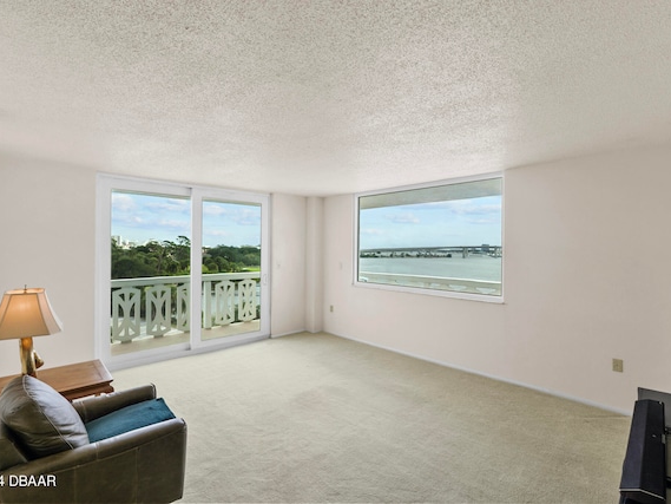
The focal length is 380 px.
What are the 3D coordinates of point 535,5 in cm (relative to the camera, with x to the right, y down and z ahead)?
(67, -82, 124)

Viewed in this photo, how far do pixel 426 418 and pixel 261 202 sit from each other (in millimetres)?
3750

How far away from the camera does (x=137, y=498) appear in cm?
175

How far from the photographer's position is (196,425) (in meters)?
2.92

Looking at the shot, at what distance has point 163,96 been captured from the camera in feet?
6.63

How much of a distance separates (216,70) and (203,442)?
2.41 m

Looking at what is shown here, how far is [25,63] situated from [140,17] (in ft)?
2.53

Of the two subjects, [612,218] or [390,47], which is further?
[612,218]

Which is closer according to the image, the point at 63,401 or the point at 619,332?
the point at 63,401

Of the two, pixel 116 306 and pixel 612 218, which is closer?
pixel 612 218

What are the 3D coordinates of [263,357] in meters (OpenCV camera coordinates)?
(-0.90, 1.31, 4.71)

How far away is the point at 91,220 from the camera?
4022mm

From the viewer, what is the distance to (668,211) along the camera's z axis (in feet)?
9.52

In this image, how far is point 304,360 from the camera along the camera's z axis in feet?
15.0

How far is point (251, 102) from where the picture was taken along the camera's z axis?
2.11 meters

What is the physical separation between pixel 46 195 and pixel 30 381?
8.85ft

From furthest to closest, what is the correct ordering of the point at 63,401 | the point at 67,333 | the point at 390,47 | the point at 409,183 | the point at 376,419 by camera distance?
the point at 409,183 > the point at 67,333 > the point at 376,419 > the point at 63,401 > the point at 390,47

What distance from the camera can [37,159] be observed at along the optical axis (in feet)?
11.9

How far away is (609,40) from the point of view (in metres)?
1.44

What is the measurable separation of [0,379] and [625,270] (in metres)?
4.76

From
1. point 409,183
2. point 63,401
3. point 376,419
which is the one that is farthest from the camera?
point 409,183

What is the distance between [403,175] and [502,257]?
1.39 metres

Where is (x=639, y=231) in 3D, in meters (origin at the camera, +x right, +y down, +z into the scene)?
(2.48, -0.16, 3.04)
